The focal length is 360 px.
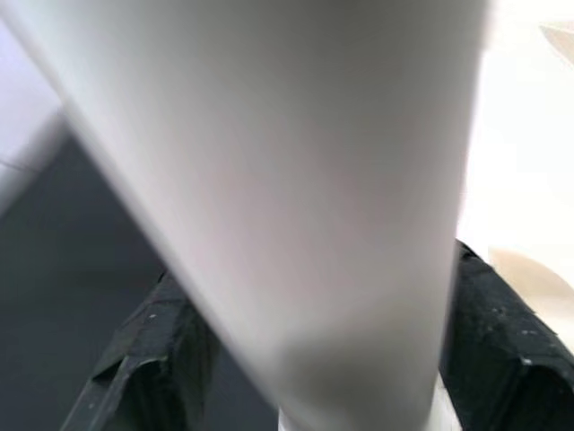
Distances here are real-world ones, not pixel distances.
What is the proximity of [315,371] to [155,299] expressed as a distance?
30mm

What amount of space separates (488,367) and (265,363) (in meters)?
0.039

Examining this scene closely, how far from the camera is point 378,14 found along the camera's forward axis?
6.5cm

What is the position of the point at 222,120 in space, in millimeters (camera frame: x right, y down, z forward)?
(-11, -15, 61)

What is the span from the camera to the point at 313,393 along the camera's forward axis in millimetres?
63

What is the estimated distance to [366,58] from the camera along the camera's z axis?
6.4 cm

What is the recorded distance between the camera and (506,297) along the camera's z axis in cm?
6.6

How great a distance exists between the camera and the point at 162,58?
6.6cm

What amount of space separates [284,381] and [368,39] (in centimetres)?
6.2

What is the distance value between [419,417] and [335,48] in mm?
69

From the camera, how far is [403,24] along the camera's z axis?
0.076 metres

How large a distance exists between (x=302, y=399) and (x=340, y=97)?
0.053m

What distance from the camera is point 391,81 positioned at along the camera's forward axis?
0.069 meters

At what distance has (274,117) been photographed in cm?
6.0

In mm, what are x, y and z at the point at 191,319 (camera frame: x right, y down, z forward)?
(-17, 19, 65)

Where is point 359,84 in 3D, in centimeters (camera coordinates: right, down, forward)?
(1.2, -2.2, 6.3)

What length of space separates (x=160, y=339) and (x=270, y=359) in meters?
0.019

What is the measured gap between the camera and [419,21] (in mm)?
86
